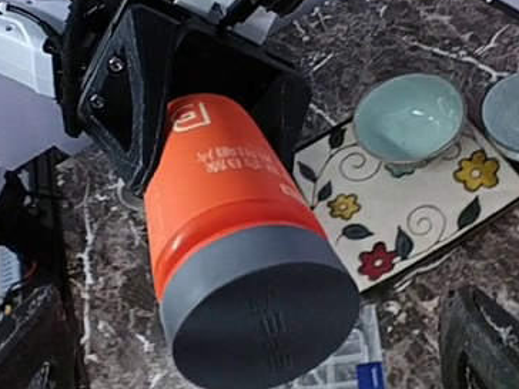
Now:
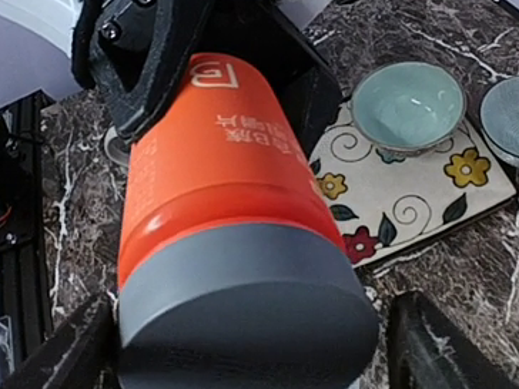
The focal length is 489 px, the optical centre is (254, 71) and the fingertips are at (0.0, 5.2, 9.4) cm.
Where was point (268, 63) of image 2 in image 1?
[237, 86]
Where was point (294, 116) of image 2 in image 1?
[270, 126]
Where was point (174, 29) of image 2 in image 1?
[147, 89]
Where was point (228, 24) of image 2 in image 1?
[193, 64]
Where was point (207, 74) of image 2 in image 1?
[184, 118]
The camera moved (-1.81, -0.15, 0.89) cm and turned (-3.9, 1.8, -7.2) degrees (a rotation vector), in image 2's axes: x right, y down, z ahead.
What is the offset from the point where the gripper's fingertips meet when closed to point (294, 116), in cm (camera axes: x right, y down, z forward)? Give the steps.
In image 1: (270, 126)
Lens distortion: small
Corrected for the turn = (270, 126) rotated by (3.9, -1.8, 7.2) degrees = (250, 93)
Parallax in x = 250 − 294 = -44 px
Pixels from centre = 250 − 254 = -4 px
Depth = (focal length × move right − pixels from centre × move ahead) / parallax = (489 × (-1.81) − (-4) × 0.89) / (-44) = (-885.09 − (-3.56)) / (-44) = -881.53 / (-44) = 20.0 cm
Right of the camera = (x − centre x) × depth / focal length = (294 − 254) × 20.0 / 489 = 1.6 cm
Down from the camera = (y − centre y) × depth / focal length = (116 − 71) × 20.0 / 489 = 1.8 cm
From the fingertips = (right, down, depth) − fingertips = (1.6, 1.8, 20.0) − (0.0, 5.2, 9.4) = (1.6, -3.4, 10.6) cm
Between the fingers? no
